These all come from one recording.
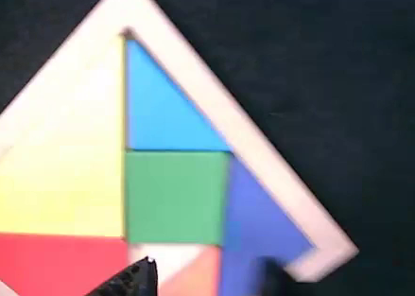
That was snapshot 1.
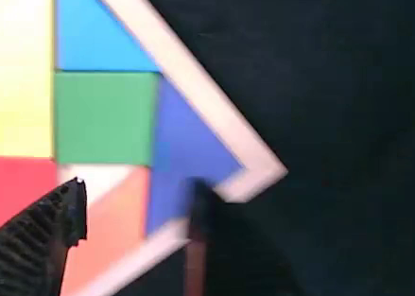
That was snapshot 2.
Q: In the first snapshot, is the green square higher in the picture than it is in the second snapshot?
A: No
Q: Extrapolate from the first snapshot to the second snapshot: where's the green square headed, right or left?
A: Left
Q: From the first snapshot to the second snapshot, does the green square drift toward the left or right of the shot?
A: Left
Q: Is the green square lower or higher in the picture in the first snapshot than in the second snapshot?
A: Lower
